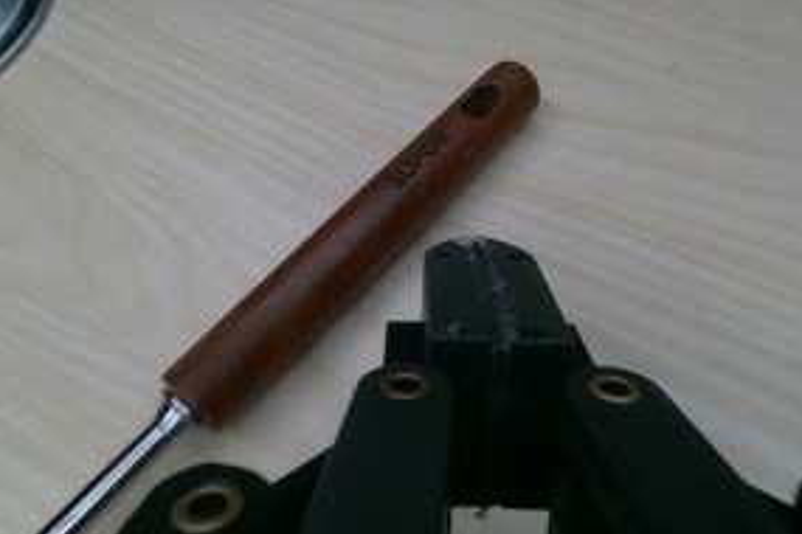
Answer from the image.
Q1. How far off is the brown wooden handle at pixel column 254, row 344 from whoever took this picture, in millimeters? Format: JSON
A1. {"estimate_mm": 131}

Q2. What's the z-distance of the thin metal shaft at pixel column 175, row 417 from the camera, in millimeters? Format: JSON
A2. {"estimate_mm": 134}

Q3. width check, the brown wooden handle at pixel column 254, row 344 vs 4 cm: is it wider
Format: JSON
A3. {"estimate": false}

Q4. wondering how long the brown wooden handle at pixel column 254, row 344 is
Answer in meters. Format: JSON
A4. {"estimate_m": 0.12}

